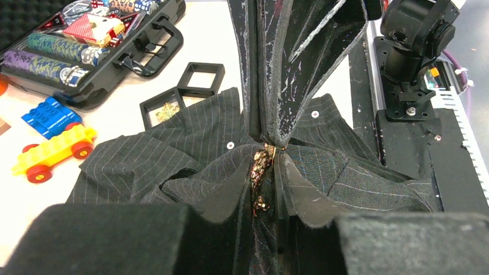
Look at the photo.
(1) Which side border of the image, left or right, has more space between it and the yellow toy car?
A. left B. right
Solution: B
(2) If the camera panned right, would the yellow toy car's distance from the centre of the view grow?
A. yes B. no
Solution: A
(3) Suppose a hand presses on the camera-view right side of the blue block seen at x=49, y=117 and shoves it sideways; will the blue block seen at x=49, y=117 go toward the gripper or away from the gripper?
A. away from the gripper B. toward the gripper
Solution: A
